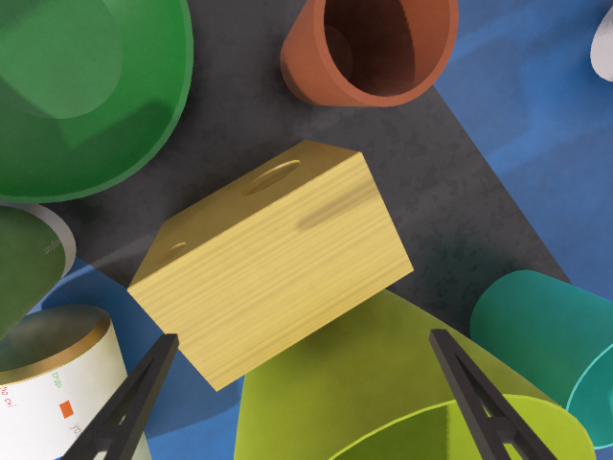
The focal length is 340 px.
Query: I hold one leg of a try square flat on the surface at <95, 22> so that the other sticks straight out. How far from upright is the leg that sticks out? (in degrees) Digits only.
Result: 0
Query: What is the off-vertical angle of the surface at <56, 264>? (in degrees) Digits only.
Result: 0
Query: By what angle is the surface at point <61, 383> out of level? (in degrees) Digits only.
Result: 35
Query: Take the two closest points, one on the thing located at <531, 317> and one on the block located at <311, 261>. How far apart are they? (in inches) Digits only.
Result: 6
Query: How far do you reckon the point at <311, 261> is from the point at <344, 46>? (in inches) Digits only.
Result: 5
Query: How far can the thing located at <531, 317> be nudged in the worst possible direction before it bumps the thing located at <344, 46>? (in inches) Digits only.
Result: 8
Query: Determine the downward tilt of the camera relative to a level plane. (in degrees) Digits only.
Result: 68
